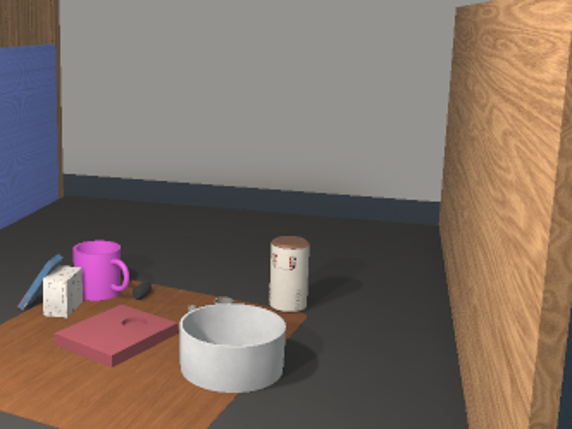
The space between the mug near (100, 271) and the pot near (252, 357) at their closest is 0.220 m.
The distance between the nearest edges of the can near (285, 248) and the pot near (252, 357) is 0.145 m.
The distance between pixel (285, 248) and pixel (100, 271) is 0.331 m.
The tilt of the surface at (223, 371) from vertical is 2°.
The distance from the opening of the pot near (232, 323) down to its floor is 0.065 m.
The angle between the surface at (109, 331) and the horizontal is 0°.
